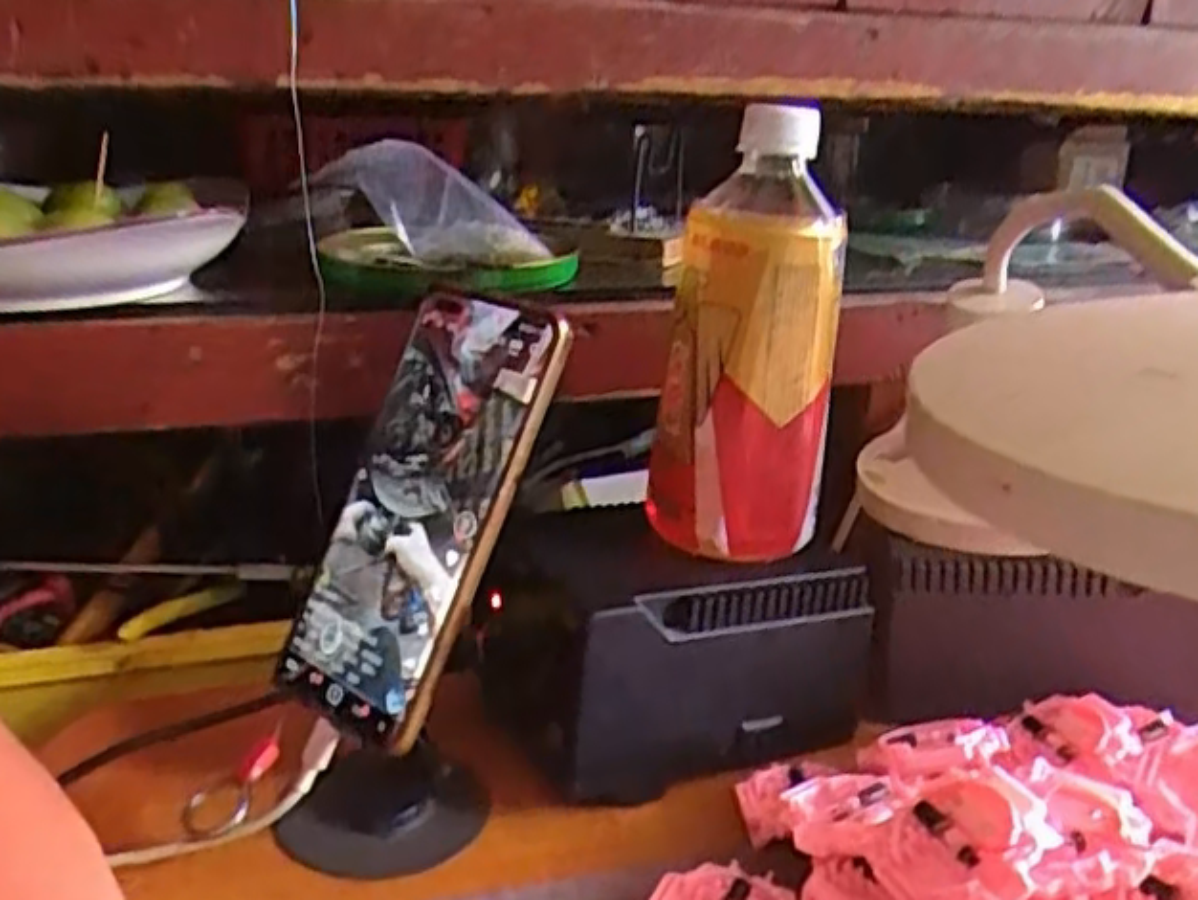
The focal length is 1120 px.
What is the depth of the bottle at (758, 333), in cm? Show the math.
Edges: (787, 103), (726, 562)
Actual span across the line of sight ~ 19.3 cm
Span in pixels = sqrt((787 - 726)**2 + (562 - 103)**2) = 463 px
Distance from the camera = focal length * actual span / span in pixels = 1120 * 19.3 / 463 = 46.7 cm
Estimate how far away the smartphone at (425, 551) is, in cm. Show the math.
Edges: (509, 301), (340, 729)
Actual span across the line of sight ~ 16.9 cm
Span in pixels = sqrt((509 - 340)**2 + (729 - 301)**2) = 460 px
Distance from the camera = focal length * actual span / span in pixels = 1120 * 16.9 / 460 = 41.1 cm
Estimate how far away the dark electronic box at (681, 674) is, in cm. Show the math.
Edges: (556, 654), (869, 654)
Actual span across the line of sight ~ 14.0 cm
Span in pixels = 869 - 556 = 313 px
Distance from the camera = focal length * actual span / span in pixels = 1120 * 14.0 / 313 = 50.1 cm
